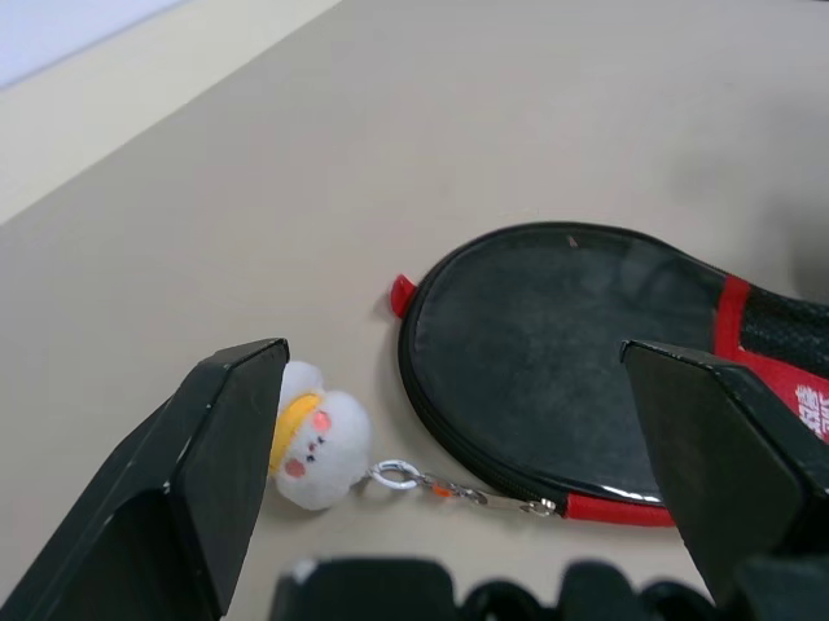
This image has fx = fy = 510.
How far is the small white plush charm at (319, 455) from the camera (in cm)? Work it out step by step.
Actual size ≈ 4.7 cm
Endpoints: (311, 509), (330, 390)
Size in the image = sqrt((330 - 311)^2 + (509 - 390)^2) = 121 px
Depth = focal length * actual size / size in the image = 510 * 4.7 / 121 = 19.8 cm
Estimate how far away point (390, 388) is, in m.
0.24
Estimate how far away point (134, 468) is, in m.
0.06
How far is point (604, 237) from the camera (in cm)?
29.0
